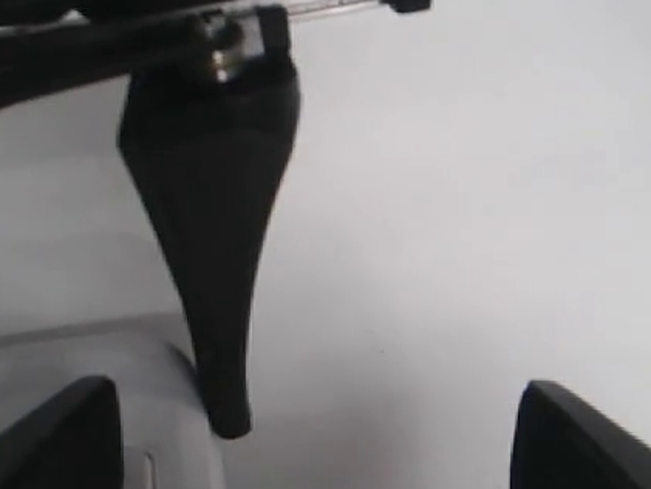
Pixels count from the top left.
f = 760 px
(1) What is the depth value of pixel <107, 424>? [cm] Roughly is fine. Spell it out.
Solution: eleven centimetres
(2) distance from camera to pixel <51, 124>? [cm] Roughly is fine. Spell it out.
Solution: nineteen centimetres
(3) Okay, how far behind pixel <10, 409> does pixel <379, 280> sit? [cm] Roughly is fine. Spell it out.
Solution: four centimetres
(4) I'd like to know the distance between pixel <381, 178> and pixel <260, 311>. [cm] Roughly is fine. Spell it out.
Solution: five centimetres
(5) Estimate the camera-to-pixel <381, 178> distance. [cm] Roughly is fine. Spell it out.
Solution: nineteen centimetres
